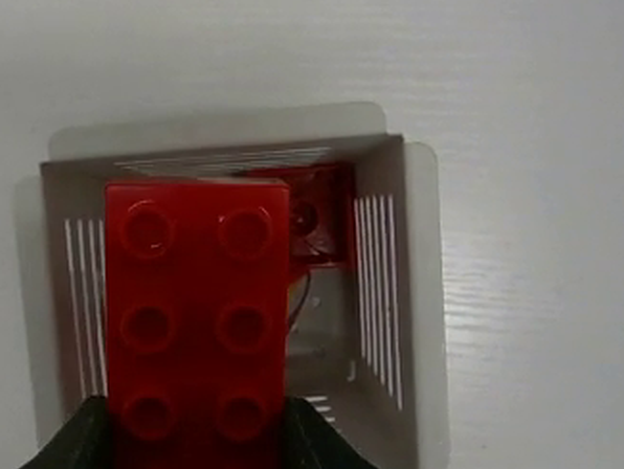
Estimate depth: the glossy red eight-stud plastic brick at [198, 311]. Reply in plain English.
The depth is 12.6 cm.
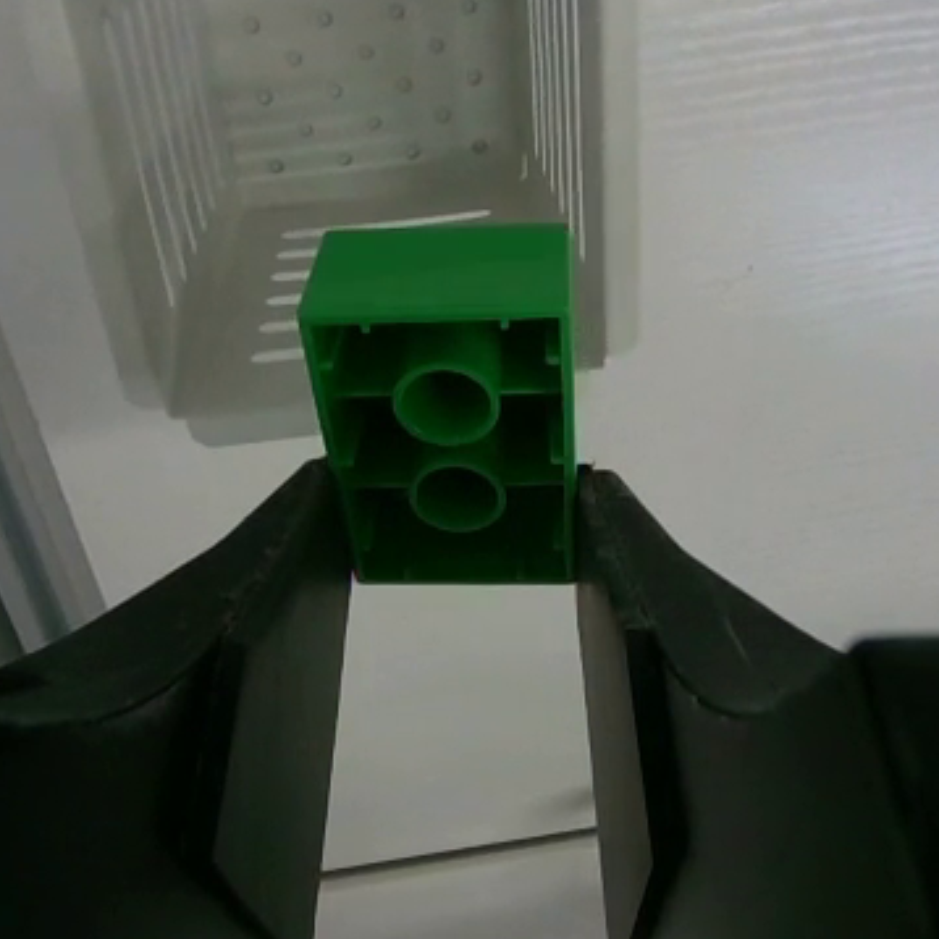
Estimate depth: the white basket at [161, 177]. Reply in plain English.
The depth is 18.2 cm.
